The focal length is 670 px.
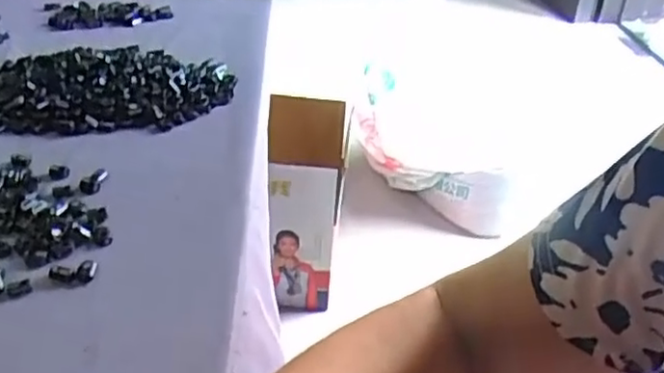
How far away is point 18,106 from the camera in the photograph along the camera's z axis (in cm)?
61.1

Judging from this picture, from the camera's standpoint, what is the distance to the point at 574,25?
2.704 meters

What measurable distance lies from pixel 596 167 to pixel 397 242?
56.57 inches

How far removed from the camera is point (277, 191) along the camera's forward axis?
106.2 centimetres

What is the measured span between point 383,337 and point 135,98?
39.0 cm

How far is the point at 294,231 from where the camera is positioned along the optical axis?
111.0cm

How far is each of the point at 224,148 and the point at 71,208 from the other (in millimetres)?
156

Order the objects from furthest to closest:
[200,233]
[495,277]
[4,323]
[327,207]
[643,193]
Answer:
[327,207] > [200,233] > [4,323] > [495,277] > [643,193]

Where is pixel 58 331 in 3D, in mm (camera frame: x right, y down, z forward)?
(-165, 87, 397)

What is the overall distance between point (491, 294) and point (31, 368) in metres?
0.256

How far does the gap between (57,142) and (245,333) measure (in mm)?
277

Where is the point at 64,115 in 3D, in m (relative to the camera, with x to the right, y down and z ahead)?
(-0.243, -0.064, 0.603)

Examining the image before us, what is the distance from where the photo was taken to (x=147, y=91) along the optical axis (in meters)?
0.643

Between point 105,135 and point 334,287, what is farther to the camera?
point 334,287

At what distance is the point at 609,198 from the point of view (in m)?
0.279

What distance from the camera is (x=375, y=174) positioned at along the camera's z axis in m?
1.577

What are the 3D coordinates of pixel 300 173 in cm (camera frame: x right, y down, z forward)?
(-5.0, -2.0, 103.2)

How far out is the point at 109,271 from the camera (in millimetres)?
449

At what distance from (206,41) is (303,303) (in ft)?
1.778

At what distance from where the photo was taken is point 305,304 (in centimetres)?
119.2

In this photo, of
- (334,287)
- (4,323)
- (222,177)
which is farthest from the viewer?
(334,287)

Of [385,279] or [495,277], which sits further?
[385,279]
